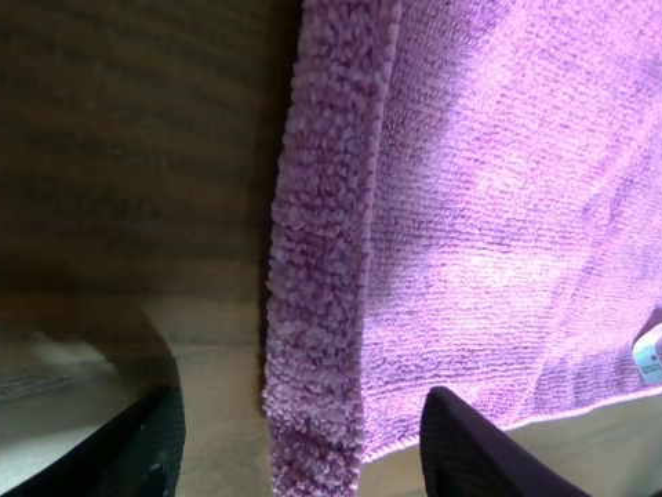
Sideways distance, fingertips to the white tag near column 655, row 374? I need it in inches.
Roughly 7.1 inches right for the white tag near column 655, row 374.
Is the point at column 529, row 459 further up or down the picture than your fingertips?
In the picture, the point at column 529, row 459 appears further down.
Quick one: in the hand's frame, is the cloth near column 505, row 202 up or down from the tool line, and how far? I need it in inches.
In the tool frame, the vertical correction needed to align with the cloth near column 505, row 202 is 1.1 inches up.
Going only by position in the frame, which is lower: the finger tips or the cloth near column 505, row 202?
The finger tips are lower in the frame.
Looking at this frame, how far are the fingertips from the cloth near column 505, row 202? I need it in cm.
It measures 8.1 centimetres.
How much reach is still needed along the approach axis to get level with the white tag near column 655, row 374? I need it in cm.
10.2 centimetres from the fingertips.
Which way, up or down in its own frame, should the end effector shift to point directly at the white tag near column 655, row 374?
In the gripper's frame, pointing straight at the white tag near column 655, row 374 requires the gripper to move down.
